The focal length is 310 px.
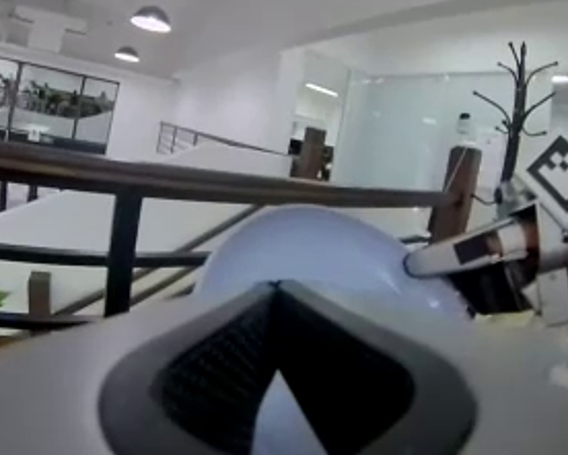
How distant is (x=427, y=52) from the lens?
10.609 feet

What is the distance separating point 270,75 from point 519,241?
3.706 meters

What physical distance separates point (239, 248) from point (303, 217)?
7.9 cm

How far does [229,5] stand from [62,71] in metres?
4.080

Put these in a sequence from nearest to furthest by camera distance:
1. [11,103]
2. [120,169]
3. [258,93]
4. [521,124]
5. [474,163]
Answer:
[120,169]
[521,124]
[474,163]
[258,93]
[11,103]

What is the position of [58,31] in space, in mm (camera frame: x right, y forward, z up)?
(-4208, 4048, 3330)

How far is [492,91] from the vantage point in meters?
2.866

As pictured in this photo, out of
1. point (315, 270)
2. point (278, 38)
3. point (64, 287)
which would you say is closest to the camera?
point (315, 270)

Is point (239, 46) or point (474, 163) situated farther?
point (239, 46)

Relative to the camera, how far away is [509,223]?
0.803 feet

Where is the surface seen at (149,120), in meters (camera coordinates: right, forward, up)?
(-2.882, 5.909, 2.162)

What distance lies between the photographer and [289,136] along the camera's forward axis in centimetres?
362.1

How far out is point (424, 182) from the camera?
3.640 metres

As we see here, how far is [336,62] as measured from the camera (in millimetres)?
3934

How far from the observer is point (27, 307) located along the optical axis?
68.95 inches

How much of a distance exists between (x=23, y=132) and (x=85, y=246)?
528.2 centimetres

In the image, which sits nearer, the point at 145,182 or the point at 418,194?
the point at 145,182

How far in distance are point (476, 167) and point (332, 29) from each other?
5.309 ft

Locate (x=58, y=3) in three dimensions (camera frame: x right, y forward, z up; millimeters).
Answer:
(-4214, 3802, 3842)

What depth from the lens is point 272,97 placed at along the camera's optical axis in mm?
3417

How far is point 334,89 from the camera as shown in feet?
13.398

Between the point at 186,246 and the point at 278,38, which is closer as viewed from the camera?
the point at 186,246

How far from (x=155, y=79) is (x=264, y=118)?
3.718m
